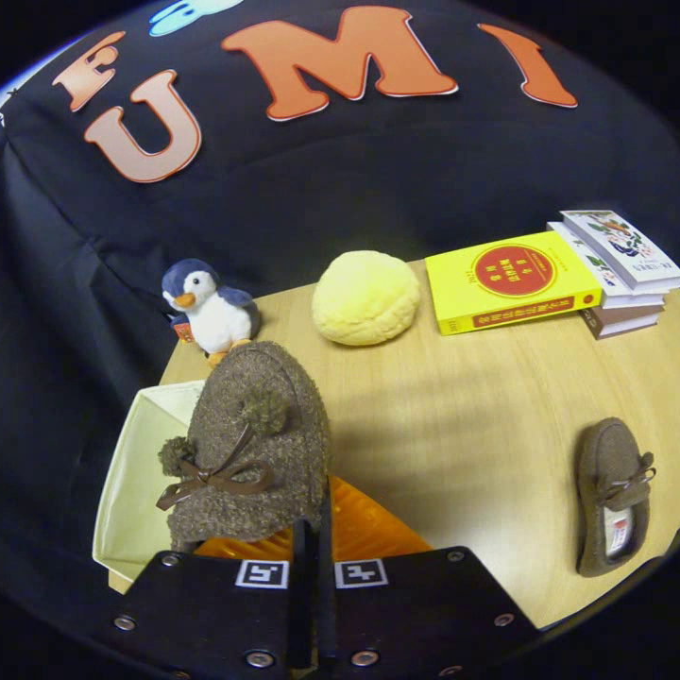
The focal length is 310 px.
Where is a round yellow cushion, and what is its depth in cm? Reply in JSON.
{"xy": [365, 297], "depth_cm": 41.9}
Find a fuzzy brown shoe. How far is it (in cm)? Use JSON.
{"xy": [253, 443], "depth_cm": 13.1}
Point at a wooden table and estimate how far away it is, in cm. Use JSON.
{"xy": [484, 425], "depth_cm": 33.8}
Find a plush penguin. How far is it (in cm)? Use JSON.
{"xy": [209, 307], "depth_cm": 53.7}
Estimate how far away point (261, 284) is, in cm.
82.8
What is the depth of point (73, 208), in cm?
64.7
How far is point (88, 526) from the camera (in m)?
0.538
